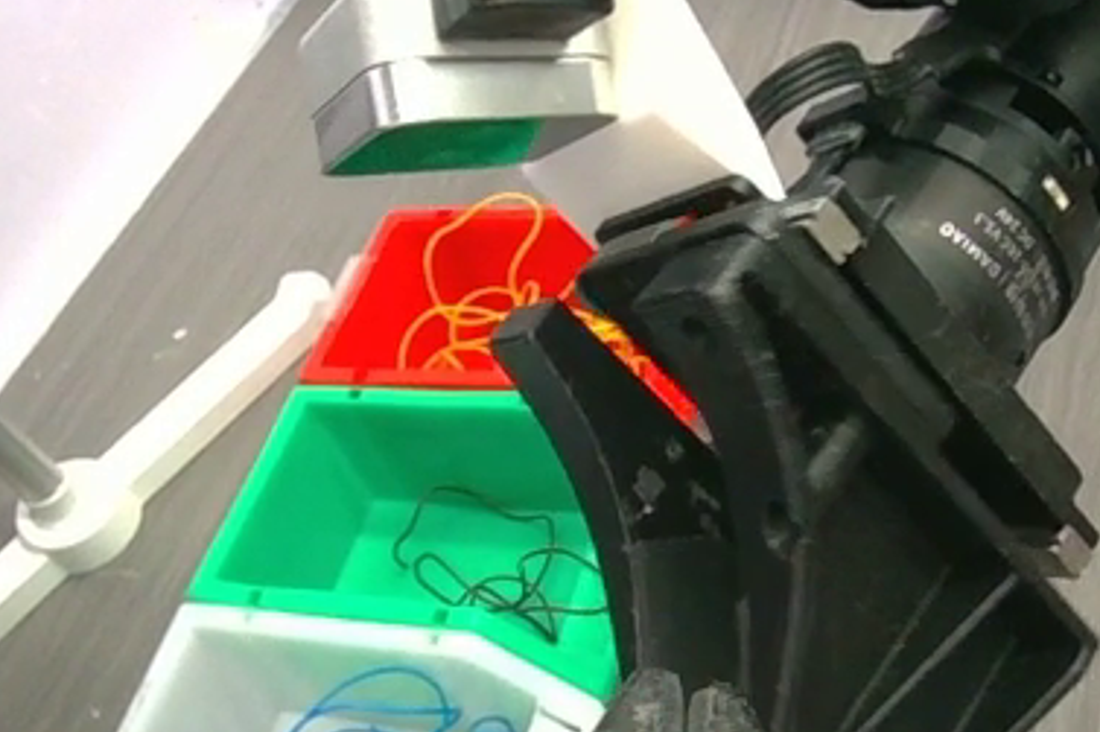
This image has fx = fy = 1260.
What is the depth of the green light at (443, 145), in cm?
20.9
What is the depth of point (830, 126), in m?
0.241
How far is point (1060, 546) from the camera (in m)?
0.223
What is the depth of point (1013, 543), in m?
0.211
